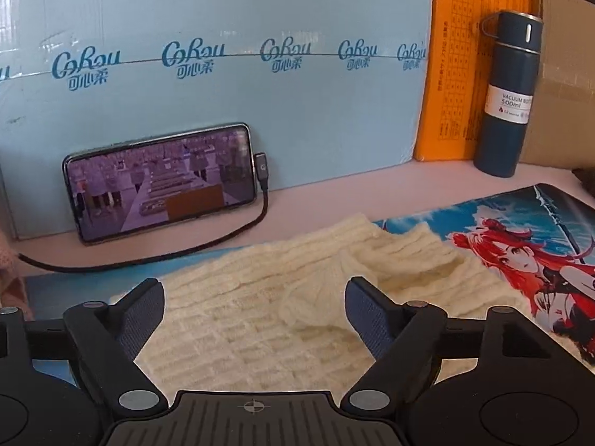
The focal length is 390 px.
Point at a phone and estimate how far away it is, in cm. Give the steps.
Location: (160, 182)
Edges: (152, 138), (173, 224)
Size in pixels = sqrt((173 - 152)**2 + (224 - 138)**2) = 89 px
True size ~ 7.3 cm
Depth = focal length * true size / size in pixels = 390 * 7.3 / 89 = 32.0 cm
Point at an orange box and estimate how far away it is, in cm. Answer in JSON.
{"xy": [465, 38], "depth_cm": 43.2}
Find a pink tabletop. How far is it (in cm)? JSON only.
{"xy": [323, 190], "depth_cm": 40.1}
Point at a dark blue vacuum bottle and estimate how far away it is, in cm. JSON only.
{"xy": [510, 96], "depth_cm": 41.2}
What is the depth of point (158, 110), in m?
0.304
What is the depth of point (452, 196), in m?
0.394
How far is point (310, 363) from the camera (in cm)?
18.2
